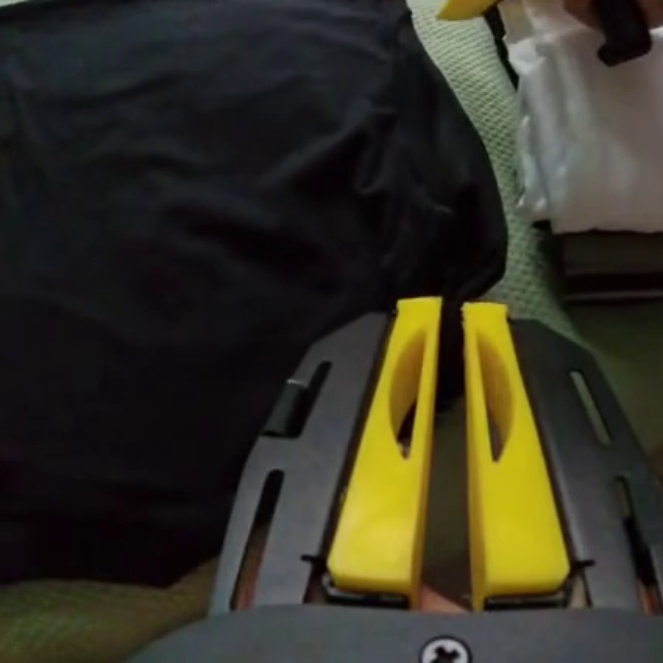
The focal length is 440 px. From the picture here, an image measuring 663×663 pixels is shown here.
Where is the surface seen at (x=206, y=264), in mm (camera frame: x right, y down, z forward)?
(-67, -35, 233)

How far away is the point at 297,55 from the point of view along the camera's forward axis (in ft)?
0.942

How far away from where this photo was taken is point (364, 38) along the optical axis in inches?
12.05

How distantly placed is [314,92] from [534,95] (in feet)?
0.477

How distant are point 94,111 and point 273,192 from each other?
140 millimetres

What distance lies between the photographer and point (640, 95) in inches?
7.80

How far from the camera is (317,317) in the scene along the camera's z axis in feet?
0.772

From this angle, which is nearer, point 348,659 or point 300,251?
point 348,659

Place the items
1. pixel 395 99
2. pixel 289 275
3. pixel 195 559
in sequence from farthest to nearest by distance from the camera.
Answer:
pixel 395 99 → pixel 289 275 → pixel 195 559

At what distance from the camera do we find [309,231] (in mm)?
247

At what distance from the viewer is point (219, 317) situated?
0.225 m

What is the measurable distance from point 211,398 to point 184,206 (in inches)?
4.16

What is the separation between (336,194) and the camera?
0.257 meters

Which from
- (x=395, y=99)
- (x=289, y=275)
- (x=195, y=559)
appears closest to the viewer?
(x=195, y=559)

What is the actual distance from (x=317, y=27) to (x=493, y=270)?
0.786ft

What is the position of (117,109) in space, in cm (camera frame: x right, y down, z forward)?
(-14.6, -13.8, 25.5)

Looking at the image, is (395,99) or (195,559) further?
(395,99)

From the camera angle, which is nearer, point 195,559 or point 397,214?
point 195,559

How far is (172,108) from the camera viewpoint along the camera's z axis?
10.21 inches

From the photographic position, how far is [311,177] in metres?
0.257

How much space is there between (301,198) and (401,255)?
0.220 feet

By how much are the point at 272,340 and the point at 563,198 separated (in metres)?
0.179

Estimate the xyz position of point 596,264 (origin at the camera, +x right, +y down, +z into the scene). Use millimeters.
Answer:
(161, -43, 233)
